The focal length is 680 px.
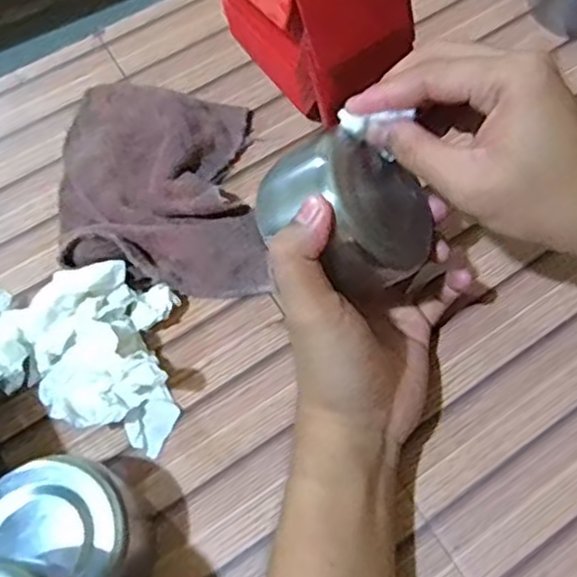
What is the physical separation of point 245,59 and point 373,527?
1.162ft

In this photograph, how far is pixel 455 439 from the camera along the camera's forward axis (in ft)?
1.206

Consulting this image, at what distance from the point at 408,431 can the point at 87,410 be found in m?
0.175

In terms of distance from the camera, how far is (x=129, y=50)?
0.538 meters

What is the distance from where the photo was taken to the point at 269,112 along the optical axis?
0.490 metres

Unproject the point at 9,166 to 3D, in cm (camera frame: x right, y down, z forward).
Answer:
(-19.2, -8.8, 51.0)

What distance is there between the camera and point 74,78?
0.532m

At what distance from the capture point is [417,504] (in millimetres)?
358

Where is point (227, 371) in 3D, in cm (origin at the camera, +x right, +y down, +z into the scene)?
(-3.3, 4.7, 41.1)

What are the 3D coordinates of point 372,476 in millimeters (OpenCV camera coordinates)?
(41, 86, 318)

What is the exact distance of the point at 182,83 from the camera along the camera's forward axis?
0.514m

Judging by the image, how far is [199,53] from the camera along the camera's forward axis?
0.529 m

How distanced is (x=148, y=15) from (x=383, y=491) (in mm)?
419

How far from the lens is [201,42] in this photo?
0.534 meters

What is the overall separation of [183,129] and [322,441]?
239mm

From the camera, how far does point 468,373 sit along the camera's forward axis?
38.5cm
